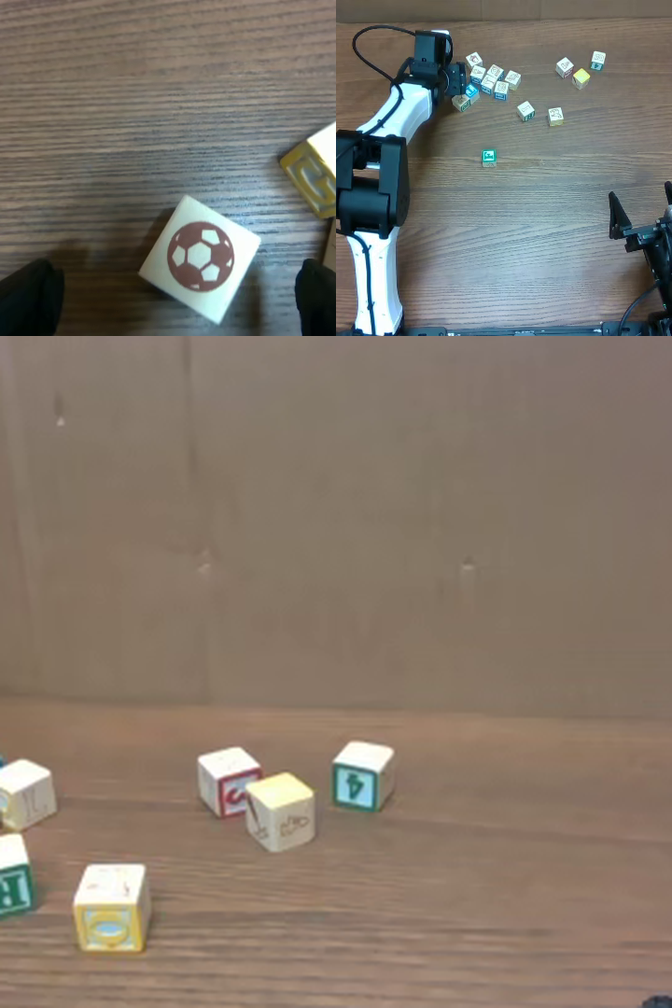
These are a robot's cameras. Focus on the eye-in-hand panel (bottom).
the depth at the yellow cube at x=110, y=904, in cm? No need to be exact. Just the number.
37
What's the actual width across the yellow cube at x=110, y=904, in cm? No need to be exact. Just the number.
3
